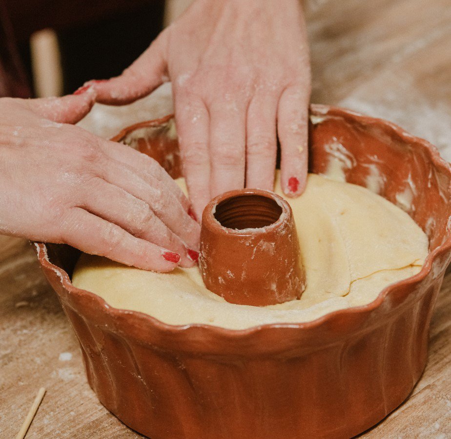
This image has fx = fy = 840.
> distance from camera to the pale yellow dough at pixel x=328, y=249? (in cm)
Maybe 51.7 centimetres.
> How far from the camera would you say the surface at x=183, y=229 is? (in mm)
About 512 millimetres from the camera.
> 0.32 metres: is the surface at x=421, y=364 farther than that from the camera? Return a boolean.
True
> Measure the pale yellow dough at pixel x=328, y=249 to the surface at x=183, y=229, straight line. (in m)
About 0.090 metres.
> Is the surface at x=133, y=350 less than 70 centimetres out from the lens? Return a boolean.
True
